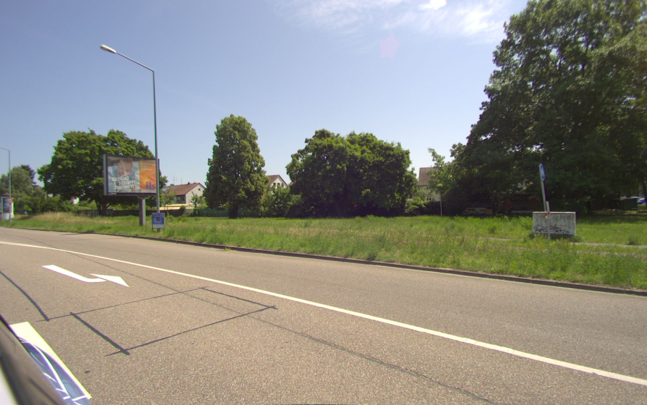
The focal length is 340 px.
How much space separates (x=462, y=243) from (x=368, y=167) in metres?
26.5

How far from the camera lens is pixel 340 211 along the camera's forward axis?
142ft

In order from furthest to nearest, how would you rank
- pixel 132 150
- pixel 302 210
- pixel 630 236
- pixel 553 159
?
pixel 132 150 → pixel 302 210 → pixel 553 159 → pixel 630 236

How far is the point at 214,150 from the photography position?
48.6m

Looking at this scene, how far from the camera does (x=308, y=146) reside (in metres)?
46.2

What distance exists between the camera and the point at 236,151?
157 feet

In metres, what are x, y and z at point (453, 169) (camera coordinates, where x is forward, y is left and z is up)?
(36.56, -14.71, 3.39)

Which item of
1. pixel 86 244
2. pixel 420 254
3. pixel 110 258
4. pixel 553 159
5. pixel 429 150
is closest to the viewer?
pixel 420 254

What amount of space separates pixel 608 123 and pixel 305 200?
3530cm

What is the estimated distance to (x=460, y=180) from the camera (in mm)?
41265

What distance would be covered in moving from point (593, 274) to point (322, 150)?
104ft

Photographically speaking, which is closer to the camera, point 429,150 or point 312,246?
point 312,246

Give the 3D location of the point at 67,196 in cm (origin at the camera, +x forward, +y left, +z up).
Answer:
(5859, 4370, 86)

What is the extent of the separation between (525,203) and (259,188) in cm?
3495

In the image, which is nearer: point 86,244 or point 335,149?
point 86,244

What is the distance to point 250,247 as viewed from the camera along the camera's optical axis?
41.9ft

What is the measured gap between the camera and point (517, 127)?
3266cm

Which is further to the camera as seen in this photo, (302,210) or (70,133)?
(70,133)

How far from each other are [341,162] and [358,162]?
192cm

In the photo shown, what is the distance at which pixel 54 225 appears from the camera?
33677 millimetres

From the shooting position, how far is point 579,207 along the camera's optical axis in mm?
30734

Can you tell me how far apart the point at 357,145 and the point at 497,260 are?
31.2 metres

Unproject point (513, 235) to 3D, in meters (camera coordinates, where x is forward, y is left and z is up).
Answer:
(14.86, -8.63, -1.45)
